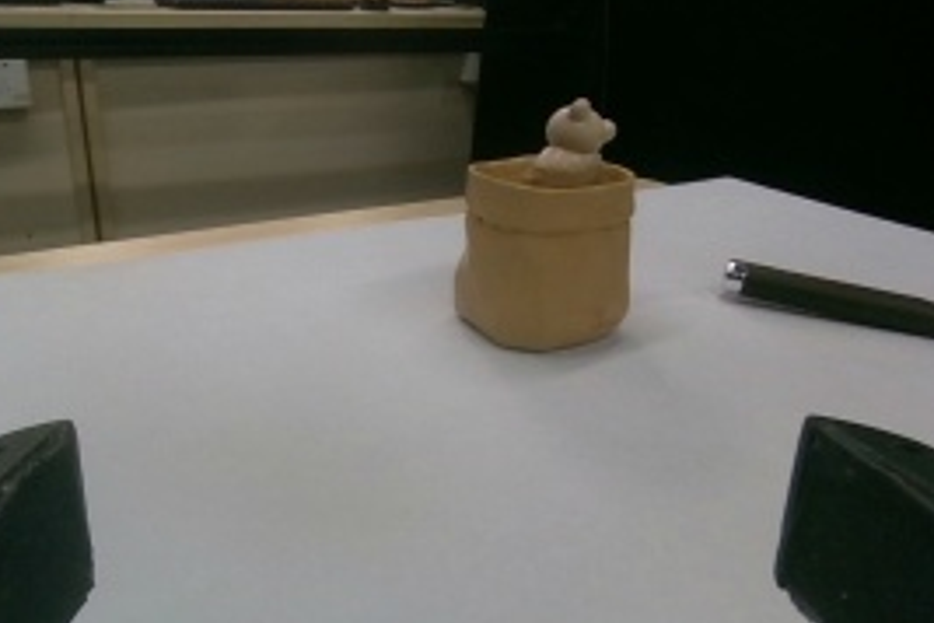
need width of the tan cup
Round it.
I'd put it at 0.07m.

